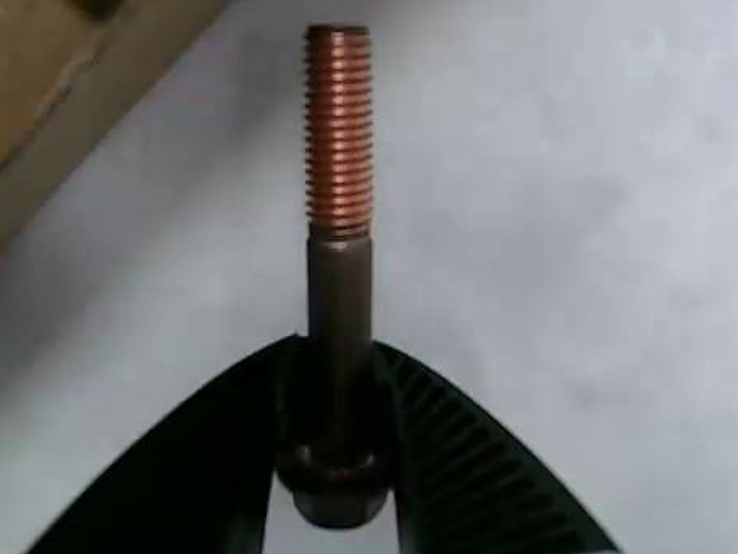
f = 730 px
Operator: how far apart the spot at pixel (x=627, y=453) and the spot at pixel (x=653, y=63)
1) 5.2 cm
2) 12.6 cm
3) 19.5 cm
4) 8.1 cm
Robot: 4) 8.1 cm
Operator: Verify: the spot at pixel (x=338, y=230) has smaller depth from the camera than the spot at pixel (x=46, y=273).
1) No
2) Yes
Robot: 2) Yes
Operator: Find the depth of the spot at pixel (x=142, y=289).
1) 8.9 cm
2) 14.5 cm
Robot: 2) 14.5 cm
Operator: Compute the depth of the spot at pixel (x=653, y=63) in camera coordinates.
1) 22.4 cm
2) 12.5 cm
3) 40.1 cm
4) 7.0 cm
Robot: 2) 12.5 cm
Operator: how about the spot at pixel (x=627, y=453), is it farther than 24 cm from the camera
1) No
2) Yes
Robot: 1) No
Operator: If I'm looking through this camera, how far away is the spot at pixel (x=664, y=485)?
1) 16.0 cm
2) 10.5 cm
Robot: 1) 16.0 cm
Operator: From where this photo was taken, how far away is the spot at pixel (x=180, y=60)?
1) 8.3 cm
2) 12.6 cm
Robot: 2) 12.6 cm
